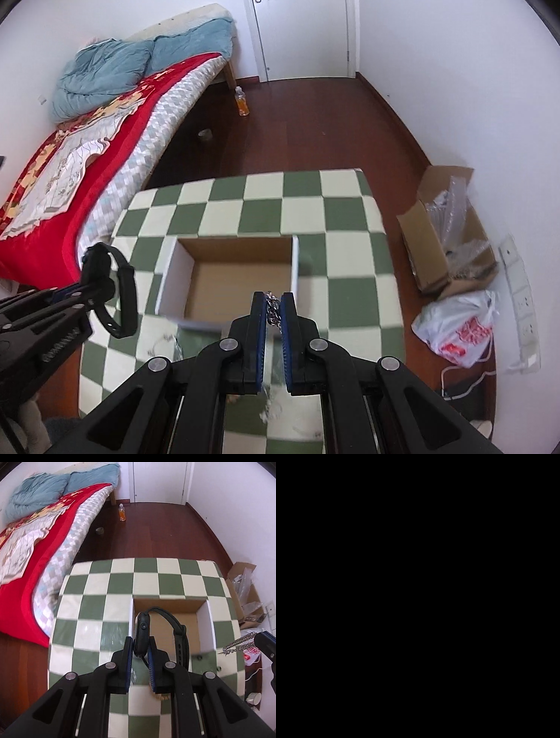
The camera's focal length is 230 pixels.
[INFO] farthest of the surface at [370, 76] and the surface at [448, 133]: The surface at [370, 76]
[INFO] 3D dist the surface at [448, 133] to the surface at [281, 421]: 116.7 centimetres
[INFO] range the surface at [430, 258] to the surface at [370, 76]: 172.0 centimetres
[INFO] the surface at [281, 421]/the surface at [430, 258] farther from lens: The surface at [430, 258]
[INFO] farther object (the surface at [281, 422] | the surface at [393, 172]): The surface at [393, 172]
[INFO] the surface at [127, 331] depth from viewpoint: 14.4 centimetres
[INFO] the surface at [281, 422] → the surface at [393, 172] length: 119.0 centimetres
